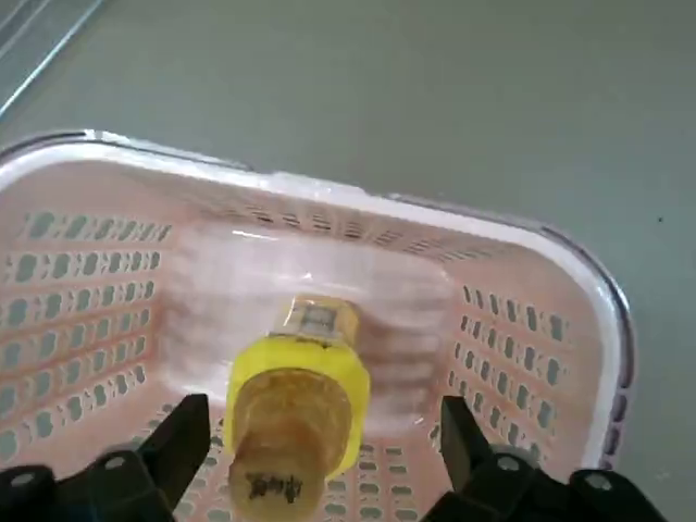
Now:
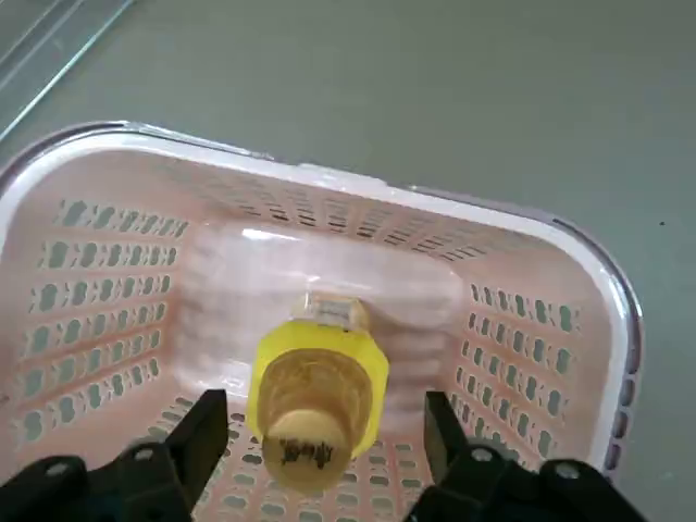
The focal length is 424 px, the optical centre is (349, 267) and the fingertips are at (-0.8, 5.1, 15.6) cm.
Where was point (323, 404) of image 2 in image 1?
[294, 433]
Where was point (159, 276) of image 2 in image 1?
[141, 282]
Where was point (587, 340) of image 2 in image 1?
[578, 353]
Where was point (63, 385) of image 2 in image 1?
[40, 400]
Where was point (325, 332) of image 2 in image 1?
[302, 349]
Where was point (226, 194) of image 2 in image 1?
[205, 198]
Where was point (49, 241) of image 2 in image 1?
[15, 255]
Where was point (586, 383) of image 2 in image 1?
[577, 397]
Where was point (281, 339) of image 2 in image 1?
[256, 357]
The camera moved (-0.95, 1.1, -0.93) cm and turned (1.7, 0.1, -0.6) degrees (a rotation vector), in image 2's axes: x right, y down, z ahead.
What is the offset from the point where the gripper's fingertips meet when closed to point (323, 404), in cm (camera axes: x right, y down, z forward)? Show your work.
Same point in image 1: (294, 433)
Lens distortion: small
Corrected for the turn = (294, 433) rotated by (-1.7, -0.1, 0.6) degrees = (291, 447)
Parallax in y = 447 - 404 = 43 px
Pixels from centre = 447 - 267 = 180 px
Depth = (focal length * move down - pixels from centre * move ahead) / parallax = (424 * 1.1 - 180 * (-0.93)) / 43 = (466.4 - (-167.4)) / 43 = 633.8 / 43 = 14.7 cm
Right of the camera = (x - centre x) * depth / focal length = (323 - 349) * 14.7 / 424 = -0.9 cm
Down from the camera = (y - centre y) * depth / focal length = (404 - 267) * 14.7 / 424 = 4.7 cm
Offset = (right, down, depth) - fingertips = (-0.9, 4.7, 14.7) - (-0.8, 5.1, 15.6) = (-0.1, -0.4, -0.9) cm
Would the fingertips close on that exact spot? yes
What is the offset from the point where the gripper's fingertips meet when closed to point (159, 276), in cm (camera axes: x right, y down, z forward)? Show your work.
Same point in image 1: (141, 282)
Lens distortion: small
Corrected for the turn = (141, 282) rotated by (-1.7, -0.1, 0.6) degrees = (140, 292)
Parallax in x = 140 - 159 = -19 px
Pixels from centre = 140 - 349 = -209 px
Depth = (focal length * move right - pixels from centre * move ahead) / parallax = (424 * (-0.95) - (-209) * (-0.93)) / (-19) = (-402.8 - 194.37) / (-19) = -597.17 / (-19) = 31.4 cm
Right of the camera = (x - centre x) * depth / focal length = (159 - 349) * 31.4 / 424 = -14.1 cm
Down from the camera = (y - centre y) * depth / focal length = (276 - 267) * 31.4 / 424 = 0.7 cm
Offset = (right, down, depth) - fingertips = (-14.1, 0.7, 31.4) - (-0.8, 5.1, 15.6) = (-13.3, -4.4, 15.8) cm
Would the fingertips close on that exact spot? no
